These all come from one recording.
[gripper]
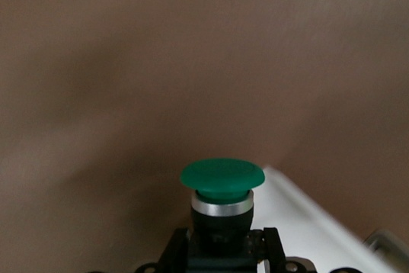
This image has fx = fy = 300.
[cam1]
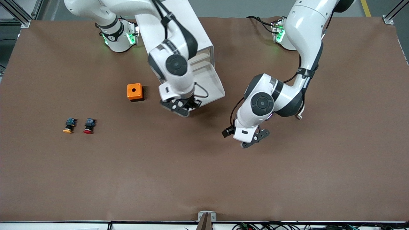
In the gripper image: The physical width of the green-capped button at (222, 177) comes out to 4 centimeters.
